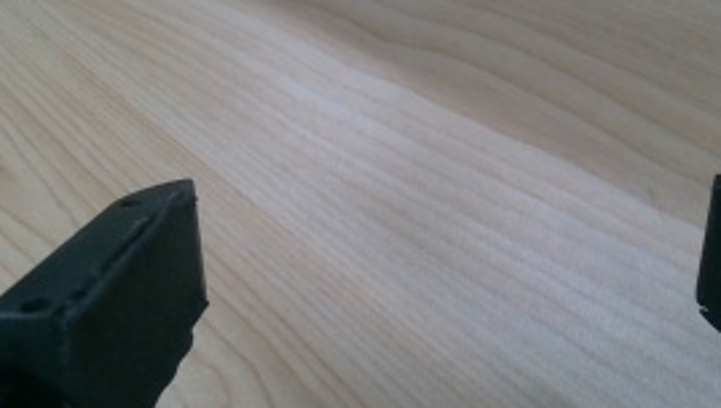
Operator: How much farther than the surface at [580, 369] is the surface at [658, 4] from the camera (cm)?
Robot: 5.9
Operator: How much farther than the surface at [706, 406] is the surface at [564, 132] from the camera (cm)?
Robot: 4.1
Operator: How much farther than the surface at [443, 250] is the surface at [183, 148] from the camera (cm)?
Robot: 2.6
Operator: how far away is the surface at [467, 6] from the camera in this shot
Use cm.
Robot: 19.7
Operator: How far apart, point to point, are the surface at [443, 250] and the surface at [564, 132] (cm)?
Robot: 5.2
